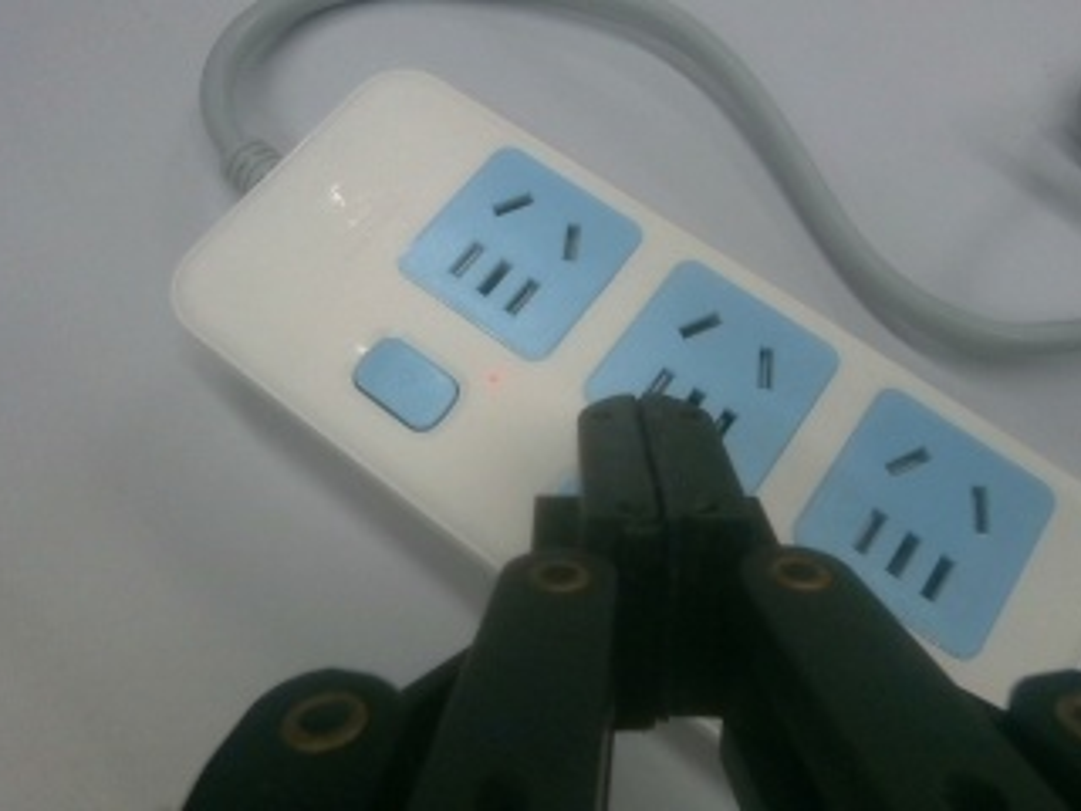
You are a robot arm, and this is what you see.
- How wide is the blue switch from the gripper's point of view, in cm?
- 1.1 cm
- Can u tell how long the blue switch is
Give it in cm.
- 1.8 cm
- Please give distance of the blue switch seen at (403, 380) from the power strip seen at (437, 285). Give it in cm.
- 1.9 cm
